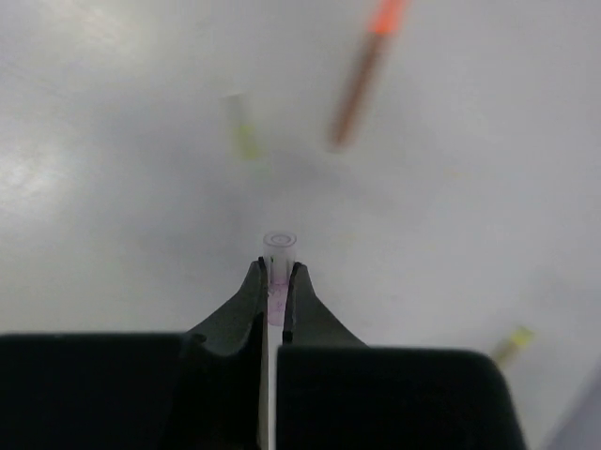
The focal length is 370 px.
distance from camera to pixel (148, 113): 209 millimetres
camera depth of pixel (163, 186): 226 millimetres
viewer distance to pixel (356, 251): 304 millimetres
